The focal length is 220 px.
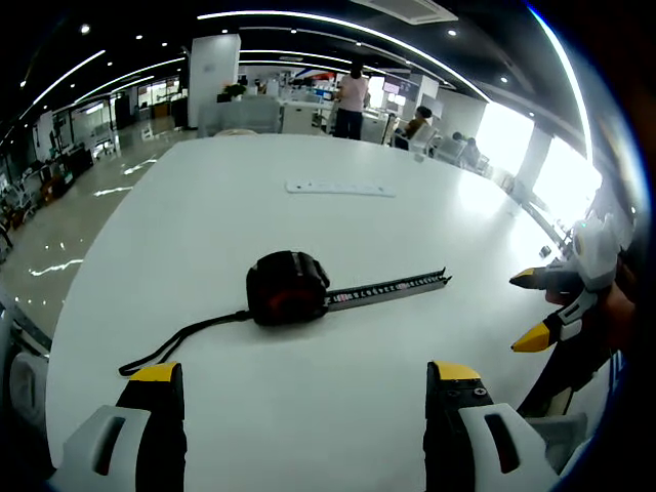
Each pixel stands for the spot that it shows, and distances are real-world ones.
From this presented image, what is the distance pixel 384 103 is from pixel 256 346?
4034mm

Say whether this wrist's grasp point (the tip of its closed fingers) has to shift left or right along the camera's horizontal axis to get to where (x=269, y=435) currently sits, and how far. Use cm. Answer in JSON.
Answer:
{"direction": "left", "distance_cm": 4.8}

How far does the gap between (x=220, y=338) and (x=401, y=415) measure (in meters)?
0.22

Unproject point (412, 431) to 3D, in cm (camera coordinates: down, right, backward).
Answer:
(18.9, 10.7, -16.7)

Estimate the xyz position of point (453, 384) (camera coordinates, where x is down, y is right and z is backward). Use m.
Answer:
(0.058, 0.064, -0.073)

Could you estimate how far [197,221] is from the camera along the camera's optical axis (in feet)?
1.19

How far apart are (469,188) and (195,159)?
1.22 meters

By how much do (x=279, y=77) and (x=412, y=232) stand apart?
6418 millimetres

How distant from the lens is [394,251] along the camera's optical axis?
1.244 ft

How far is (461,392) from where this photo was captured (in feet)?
0.22

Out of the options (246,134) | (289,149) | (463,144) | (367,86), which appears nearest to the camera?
(289,149)

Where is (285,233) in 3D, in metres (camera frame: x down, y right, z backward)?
(-0.045, -0.051, -0.372)

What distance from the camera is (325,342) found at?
24.1 cm

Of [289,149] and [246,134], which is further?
[246,134]

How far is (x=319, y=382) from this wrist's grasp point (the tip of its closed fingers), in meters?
0.12

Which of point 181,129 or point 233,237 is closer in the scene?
point 233,237

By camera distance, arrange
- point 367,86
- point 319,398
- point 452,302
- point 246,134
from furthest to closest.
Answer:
1. point 367,86
2. point 246,134
3. point 452,302
4. point 319,398

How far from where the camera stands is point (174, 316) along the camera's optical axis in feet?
0.76

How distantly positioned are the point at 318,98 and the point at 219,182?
466.6cm

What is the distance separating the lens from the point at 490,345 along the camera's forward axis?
9.89 inches

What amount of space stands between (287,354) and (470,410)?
0.20 metres

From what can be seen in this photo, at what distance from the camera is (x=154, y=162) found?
2.51 m

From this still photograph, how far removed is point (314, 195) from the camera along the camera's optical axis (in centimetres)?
48.2

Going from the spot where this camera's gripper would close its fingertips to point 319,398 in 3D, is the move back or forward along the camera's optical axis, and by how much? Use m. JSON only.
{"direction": "forward", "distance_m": 0.078}

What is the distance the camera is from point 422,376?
8.56 inches

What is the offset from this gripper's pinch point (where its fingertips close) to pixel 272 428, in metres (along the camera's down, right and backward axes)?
(0.107, -0.045, -0.047)

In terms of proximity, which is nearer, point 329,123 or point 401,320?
point 401,320
